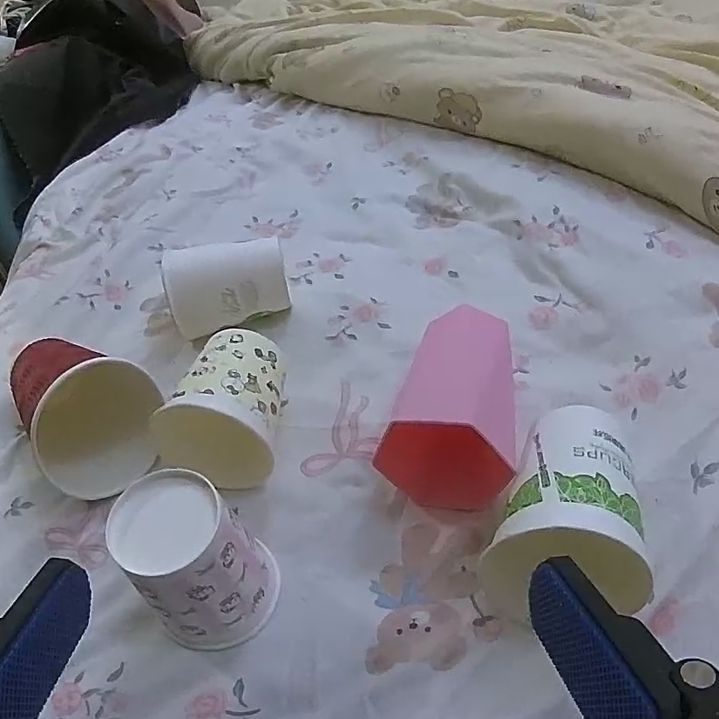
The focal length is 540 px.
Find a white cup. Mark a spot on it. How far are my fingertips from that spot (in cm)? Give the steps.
Where the fingertips would meet: at (313, 558), depth ≈ 12.9 cm
White cup: at (216, 284), depth ≈ 35.2 cm
Ahead = object depth - fingertip depth = 35.2 - 12.9 = 22.3 cm
Right of the fingertips ≈ -6.4 cm
Down from the fingertips ≈ -12.1 cm
Straight-line distance = sqrt(ahead^2 + right^2 + down^2) = sqrt(22.3^2 + (-6.4)^2 + (-12.1)^2) = 26.2 cm
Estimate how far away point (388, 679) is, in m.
0.210
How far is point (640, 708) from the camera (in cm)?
6.1
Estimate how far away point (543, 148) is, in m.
0.417
